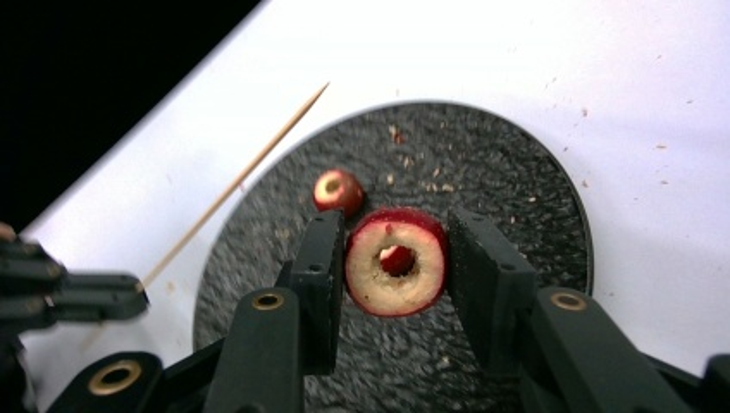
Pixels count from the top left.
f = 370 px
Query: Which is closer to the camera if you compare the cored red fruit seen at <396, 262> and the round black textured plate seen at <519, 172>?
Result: The cored red fruit.
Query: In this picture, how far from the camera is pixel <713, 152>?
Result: 16.7 cm.
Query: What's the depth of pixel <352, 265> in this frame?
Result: 9.6 cm.
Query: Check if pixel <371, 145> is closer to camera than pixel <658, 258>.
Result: No.
